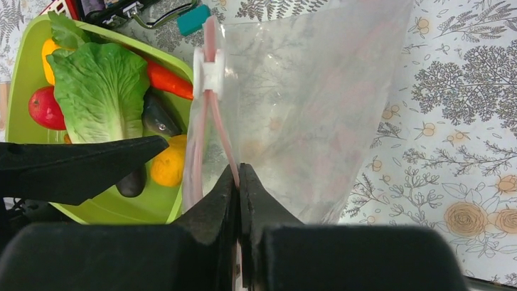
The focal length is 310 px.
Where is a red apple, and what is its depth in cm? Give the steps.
Pixel: (44, 108)
Endpoints: (38, 90), (51, 129)
Apparent span = sqrt((51 - 38)^2 + (129 - 90)^2) = 41 px
Real span ≈ 6.7 cm
Depth = focal length * real span / apparent span = 310 * 6.7 / 41 = 50.7 cm
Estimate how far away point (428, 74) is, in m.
0.342
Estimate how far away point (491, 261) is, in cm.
33.2
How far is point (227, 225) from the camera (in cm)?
7.8
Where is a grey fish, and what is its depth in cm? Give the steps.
Pixel: (157, 120)
Endpoints: (143, 99), (167, 135)
Apparent span = sqrt((167 - 143)^2 + (135 - 99)^2) = 43 px
Real span ≈ 6.1 cm
Depth = focal length * real span / apparent span = 310 * 6.1 / 43 = 44.0 cm
